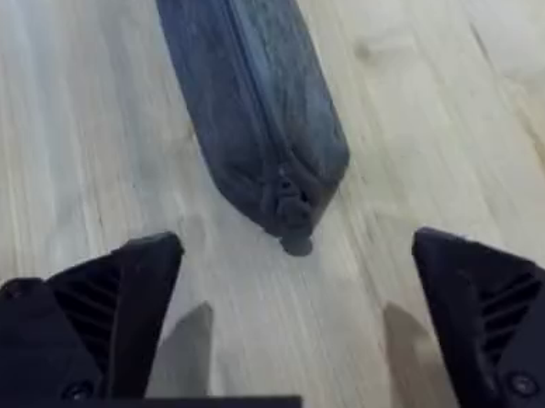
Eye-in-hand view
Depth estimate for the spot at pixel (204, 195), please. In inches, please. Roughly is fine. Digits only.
12
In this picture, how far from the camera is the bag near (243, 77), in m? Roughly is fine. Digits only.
0.24
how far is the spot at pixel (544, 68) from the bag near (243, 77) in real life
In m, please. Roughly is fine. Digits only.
0.23
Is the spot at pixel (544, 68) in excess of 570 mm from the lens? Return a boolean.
false
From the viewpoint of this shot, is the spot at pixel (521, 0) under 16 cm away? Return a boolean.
false
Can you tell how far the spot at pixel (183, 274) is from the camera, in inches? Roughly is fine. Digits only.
12
